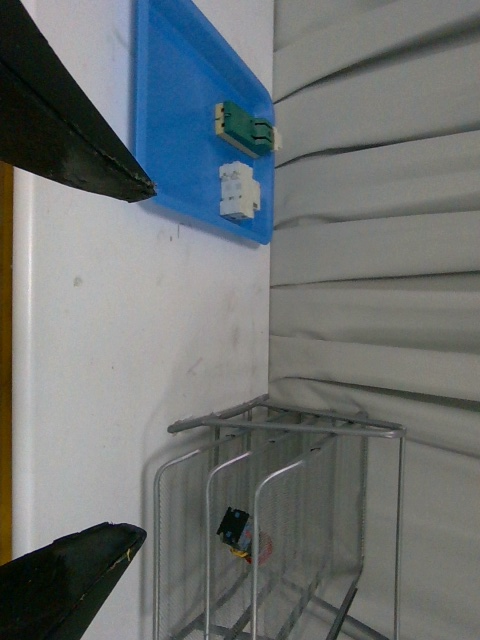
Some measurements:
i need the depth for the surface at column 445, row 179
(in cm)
57 cm
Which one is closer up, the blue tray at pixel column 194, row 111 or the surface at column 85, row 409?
The surface at column 85, row 409
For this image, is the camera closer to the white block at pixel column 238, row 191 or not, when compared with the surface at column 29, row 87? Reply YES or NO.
NO
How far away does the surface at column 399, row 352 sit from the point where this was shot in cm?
61 cm
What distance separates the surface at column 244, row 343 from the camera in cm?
68 cm
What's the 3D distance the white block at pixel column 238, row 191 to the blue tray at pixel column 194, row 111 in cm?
12 cm
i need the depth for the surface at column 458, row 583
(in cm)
57 cm
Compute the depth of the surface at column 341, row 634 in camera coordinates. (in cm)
63 cm
